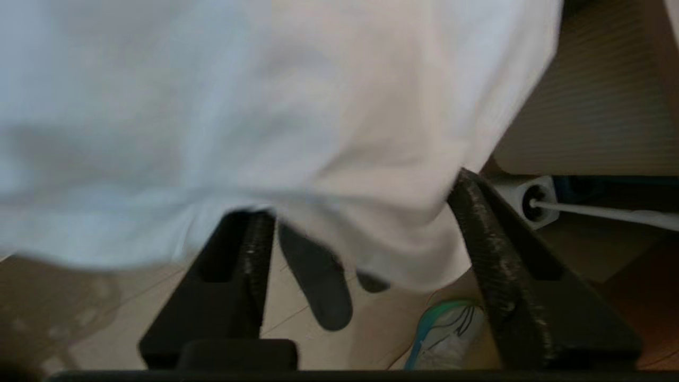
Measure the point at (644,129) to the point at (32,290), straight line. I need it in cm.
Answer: 99.0 centimeters.
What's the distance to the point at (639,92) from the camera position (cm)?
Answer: 42.5 centimeters.
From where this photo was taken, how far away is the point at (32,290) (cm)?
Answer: 59.8 centimeters.
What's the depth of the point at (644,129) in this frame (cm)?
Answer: 44.2 centimeters.
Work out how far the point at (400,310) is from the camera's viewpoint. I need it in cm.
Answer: 79.2 centimeters.
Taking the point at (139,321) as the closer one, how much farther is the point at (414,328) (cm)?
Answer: 16.0 centimeters.
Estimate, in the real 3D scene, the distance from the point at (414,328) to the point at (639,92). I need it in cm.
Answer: 62.3 centimeters.
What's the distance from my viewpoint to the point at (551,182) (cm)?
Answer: 73.2 centimeters.
